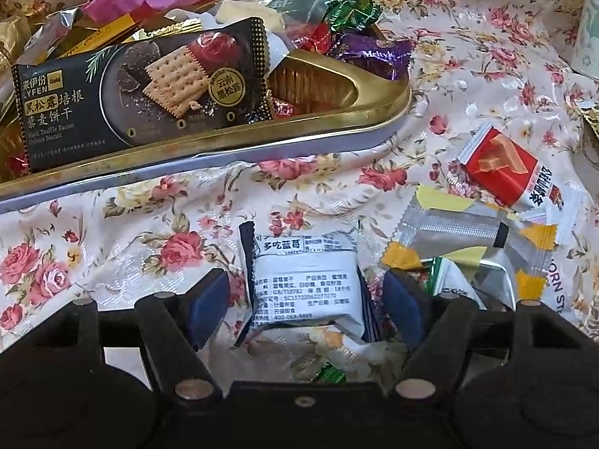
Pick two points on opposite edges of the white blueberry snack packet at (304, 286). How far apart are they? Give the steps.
Physical span ≈ 4.4 cm
Edges: (248, 288), (360, 285)
Span in the image = √((360 - 248)² + (288 - 285)²) = 112 px
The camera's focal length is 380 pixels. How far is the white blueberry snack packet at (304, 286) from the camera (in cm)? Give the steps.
Distance = focal length · physical span / span in the image = 380 · 4.4 / 112 = 14.9 cm
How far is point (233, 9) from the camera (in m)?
0.195
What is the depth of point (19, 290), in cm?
15.1
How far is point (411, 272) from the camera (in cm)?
15.8
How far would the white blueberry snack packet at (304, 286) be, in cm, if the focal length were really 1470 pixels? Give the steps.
Distance = focal length · physical span / span in the image = 1470 · 4.4 / 112 = 57.8 cm
